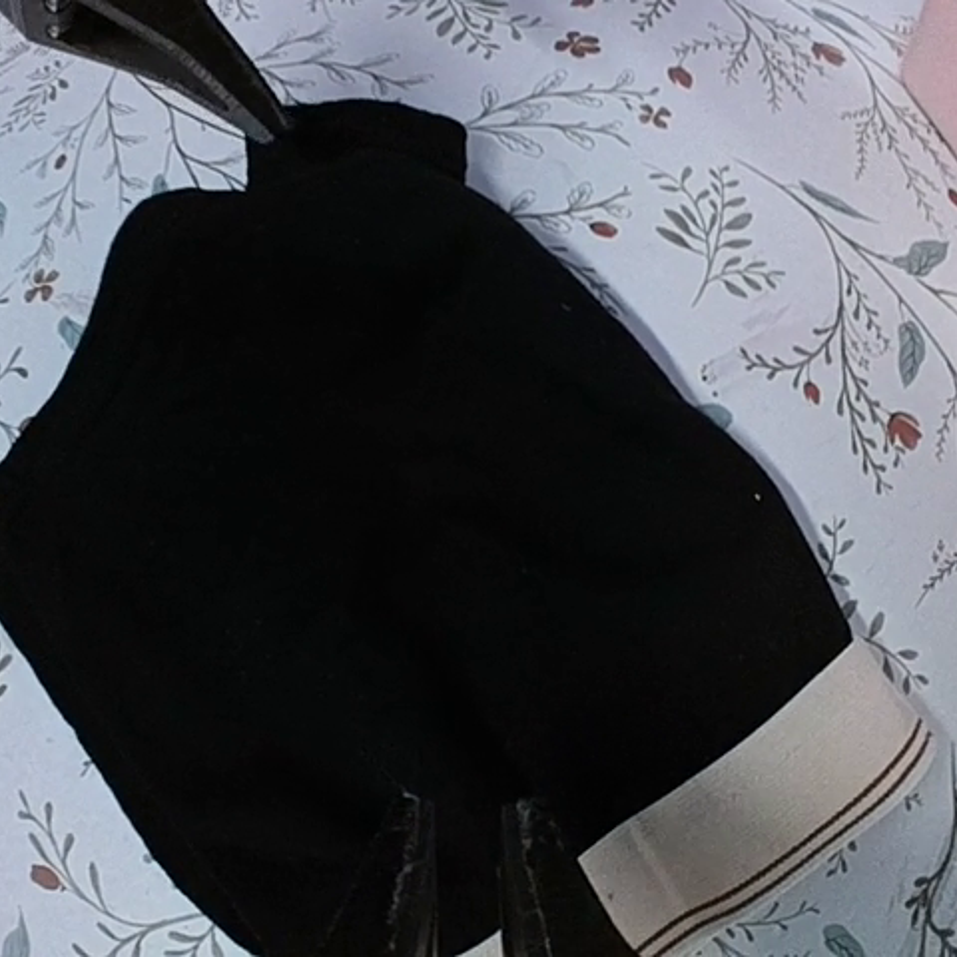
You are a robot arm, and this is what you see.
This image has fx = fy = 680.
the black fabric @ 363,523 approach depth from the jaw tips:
7.4 centimetres
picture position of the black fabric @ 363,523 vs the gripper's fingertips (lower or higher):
Higher
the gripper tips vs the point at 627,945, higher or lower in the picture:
Higher
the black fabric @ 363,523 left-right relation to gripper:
Left
